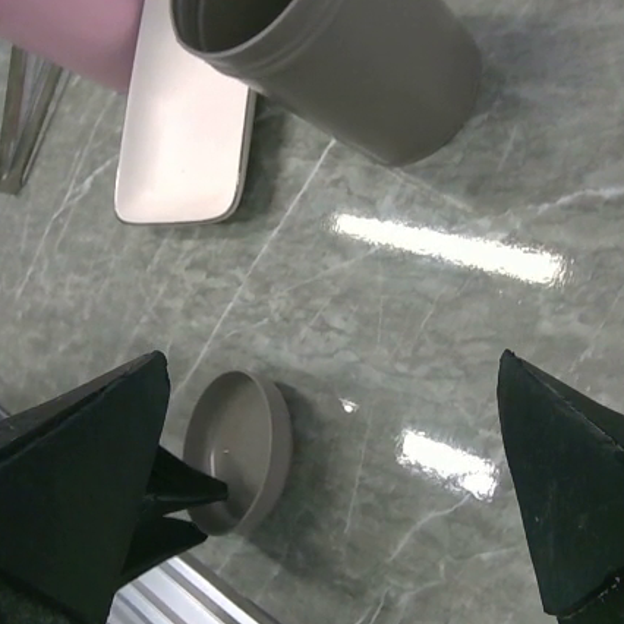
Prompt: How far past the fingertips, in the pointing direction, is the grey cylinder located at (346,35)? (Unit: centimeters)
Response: 17.7

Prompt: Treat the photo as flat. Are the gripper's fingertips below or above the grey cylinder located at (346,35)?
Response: below

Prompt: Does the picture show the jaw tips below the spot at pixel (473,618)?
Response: no

